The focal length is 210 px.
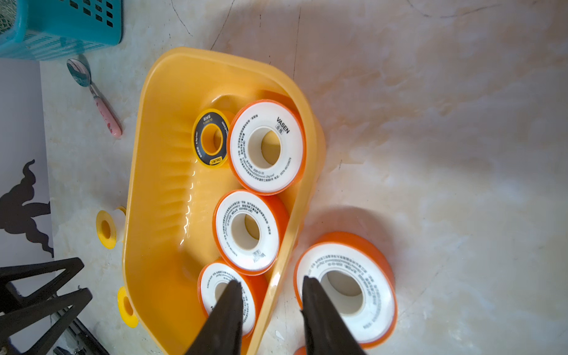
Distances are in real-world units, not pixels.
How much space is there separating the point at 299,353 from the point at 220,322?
0.568 ft

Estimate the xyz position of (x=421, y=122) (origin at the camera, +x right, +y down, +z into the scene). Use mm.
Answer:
(92, -35, 145)

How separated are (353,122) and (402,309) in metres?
0.13

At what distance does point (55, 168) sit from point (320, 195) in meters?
0.62

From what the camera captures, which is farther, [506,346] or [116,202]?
[116,202]

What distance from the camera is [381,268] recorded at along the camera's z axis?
0.14m

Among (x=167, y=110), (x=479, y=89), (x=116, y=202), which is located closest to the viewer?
(x=479, y=89)

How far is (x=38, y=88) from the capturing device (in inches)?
18.54

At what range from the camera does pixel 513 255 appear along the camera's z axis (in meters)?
0.13

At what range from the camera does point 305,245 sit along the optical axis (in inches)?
7.52

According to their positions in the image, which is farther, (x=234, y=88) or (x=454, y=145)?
(x=234, y=88)

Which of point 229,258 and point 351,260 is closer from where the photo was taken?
point 351,260

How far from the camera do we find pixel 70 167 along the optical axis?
0.41 metres

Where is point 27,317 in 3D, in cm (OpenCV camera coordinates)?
(-23.8, 12.1, 18.1)

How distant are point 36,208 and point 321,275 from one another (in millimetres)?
750

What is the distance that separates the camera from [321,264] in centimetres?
16.0

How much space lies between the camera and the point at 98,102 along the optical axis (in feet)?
1.04

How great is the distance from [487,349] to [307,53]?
9.01 inches

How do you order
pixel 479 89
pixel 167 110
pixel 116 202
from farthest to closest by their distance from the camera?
pixel 116 202 → pixel 167 110 → pixel 479 89

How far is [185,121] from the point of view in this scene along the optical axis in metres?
0.21

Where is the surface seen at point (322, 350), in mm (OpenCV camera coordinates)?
(11, 48, 63)

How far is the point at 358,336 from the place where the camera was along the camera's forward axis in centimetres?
15.3

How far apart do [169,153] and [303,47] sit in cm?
16.3
